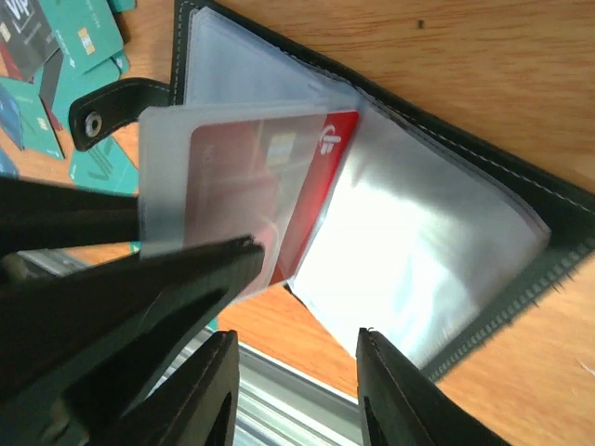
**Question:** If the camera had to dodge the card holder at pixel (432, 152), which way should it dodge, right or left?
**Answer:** Left.

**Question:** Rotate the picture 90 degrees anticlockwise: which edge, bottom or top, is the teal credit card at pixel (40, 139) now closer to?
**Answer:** Bottom.

